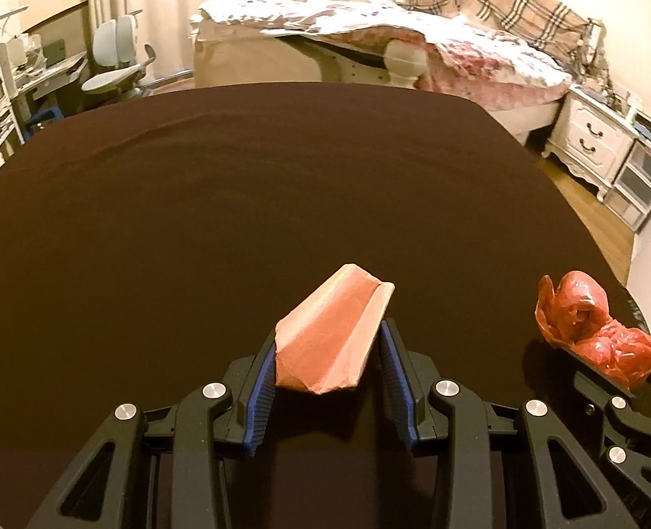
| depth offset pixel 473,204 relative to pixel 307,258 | 39 millimeters |
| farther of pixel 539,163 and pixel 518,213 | Pixel 539,163 |
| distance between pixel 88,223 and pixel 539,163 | 2070 millimeters |
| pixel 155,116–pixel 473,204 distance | 355 millimeters |
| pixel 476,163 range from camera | 248 millimeters |
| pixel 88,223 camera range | 180 millimeters |
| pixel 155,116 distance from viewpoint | 296 millimeters |
